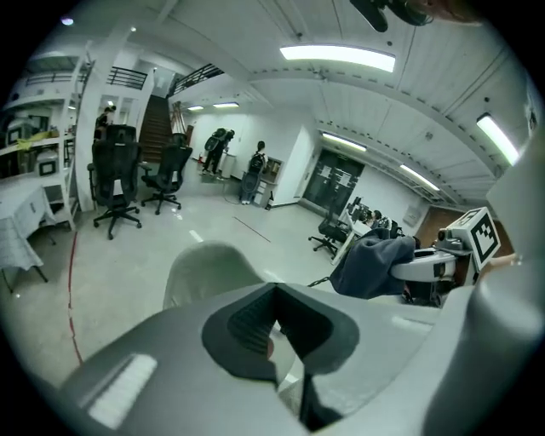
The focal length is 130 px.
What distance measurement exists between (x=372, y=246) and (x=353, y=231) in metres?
1.983

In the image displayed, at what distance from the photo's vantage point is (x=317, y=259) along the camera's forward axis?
2101 mm

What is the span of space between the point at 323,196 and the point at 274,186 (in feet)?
8.724

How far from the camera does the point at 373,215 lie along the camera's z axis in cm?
295.1

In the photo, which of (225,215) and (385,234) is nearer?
(385,234)

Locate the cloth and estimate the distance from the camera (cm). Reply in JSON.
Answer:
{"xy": [371, 266], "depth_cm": 14.5}

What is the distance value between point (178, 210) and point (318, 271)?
240.5 centimetres

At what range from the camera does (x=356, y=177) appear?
4.283 m

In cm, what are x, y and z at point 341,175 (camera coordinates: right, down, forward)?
(262.8, -176.2, 454.5)

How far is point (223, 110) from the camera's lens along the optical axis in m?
3.753

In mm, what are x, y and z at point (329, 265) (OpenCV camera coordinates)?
(959, 767, 2064)

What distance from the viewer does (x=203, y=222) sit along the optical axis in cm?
181.7

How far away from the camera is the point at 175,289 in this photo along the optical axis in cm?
31.1

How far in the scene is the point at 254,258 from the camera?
1.597 meters

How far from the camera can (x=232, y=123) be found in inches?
144.50

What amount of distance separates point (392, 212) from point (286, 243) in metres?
4.311

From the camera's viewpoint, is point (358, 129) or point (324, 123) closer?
point (358, 129)

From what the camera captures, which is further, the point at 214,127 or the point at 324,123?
the point at 214,127
